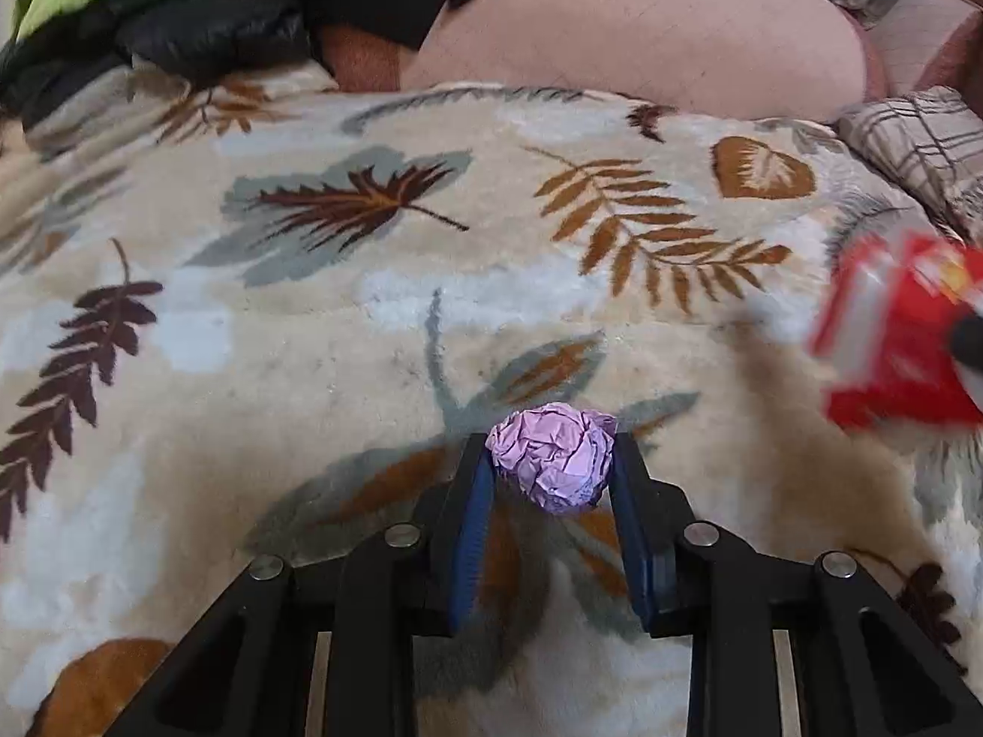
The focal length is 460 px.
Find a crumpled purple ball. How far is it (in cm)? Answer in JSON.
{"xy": [553, 457], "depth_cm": 10.7}
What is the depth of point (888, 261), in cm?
13.2
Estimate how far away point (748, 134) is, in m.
0.420
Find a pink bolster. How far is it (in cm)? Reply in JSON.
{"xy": [652, 30], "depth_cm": 40.4}
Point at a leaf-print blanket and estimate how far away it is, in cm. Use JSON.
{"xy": [270, 353], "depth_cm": 15.4}
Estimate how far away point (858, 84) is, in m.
0.481
